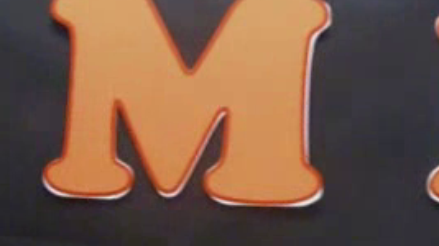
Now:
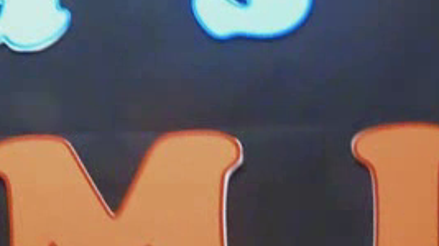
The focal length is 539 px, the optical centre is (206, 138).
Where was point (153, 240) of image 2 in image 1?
[230, 101]
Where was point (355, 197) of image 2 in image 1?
[436, 78]
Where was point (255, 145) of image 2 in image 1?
[342, 10]
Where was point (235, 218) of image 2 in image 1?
[318, 84]
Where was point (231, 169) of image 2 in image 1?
[317, 31]
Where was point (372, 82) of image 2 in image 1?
out of view
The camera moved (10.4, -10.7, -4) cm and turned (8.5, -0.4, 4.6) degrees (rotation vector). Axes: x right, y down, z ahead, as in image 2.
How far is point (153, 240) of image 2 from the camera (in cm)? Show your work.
Match in image 1: (230, 101)
Lens distortion: too large to triangulate
Depth by eye ≈ 71.5 cm
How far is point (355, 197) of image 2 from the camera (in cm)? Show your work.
Match in image 1: (436, 78)
Lens distortion: too large to triangulate
Depth by eye ≈ 72.1 cm
